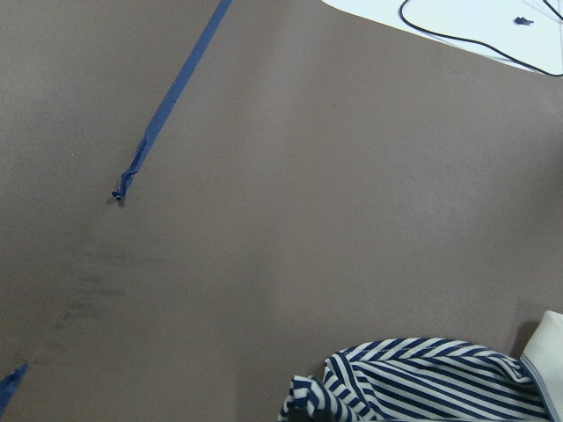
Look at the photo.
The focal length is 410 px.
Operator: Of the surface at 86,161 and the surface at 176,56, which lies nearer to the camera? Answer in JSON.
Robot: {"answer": "surface at 86,161"}
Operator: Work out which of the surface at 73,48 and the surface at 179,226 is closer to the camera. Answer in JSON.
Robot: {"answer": "surface at 179,226"}
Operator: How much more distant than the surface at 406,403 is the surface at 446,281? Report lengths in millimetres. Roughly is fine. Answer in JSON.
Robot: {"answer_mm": 42}
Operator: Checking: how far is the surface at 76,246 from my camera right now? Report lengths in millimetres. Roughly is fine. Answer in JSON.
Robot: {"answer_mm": 254}
